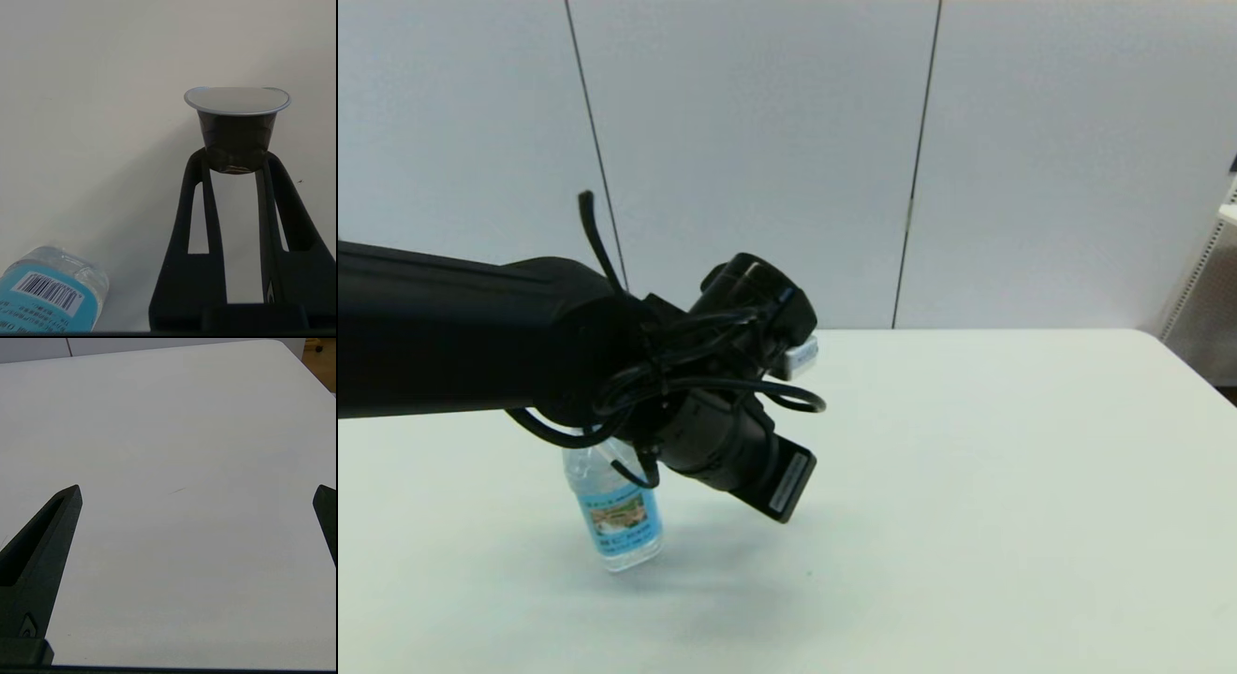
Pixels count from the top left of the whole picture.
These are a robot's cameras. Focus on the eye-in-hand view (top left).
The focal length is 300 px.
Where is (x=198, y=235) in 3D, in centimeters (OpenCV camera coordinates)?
(2.0, 4.2, 18.7)

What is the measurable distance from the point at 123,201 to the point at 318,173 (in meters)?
0.12

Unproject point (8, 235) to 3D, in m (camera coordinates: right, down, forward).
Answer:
(-0.096, 0.042, 0.198)

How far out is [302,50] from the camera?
16.3 cm

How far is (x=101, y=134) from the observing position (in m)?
0.18

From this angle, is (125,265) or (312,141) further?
(125,265)

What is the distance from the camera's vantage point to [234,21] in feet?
0.54

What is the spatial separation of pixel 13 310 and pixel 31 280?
0.02 metres

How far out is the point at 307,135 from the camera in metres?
0.17

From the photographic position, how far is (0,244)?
200 mm

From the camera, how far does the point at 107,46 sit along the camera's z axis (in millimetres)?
174

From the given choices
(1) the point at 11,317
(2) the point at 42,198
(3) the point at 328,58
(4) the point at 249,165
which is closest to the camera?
(4) the point at 249,165

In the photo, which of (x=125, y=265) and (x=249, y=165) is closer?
(x=249, y=165)

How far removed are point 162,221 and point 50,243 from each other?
2.76 inches

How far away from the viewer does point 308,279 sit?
0.220 feet

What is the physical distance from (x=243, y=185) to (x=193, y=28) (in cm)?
9.5

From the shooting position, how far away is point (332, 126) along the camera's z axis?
0.17 meters

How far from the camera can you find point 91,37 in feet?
0.57

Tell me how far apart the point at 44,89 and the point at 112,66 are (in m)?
0.04

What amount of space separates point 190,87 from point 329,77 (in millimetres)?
82

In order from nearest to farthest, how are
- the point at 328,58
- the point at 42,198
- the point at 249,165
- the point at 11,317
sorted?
the point at 249,165
the point at 11,317
the point at 328,58
the point at 42,198

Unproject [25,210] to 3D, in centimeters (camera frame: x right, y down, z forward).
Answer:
(-8.5, 2.6, 19.5)

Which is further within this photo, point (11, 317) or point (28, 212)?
point (28, 212)
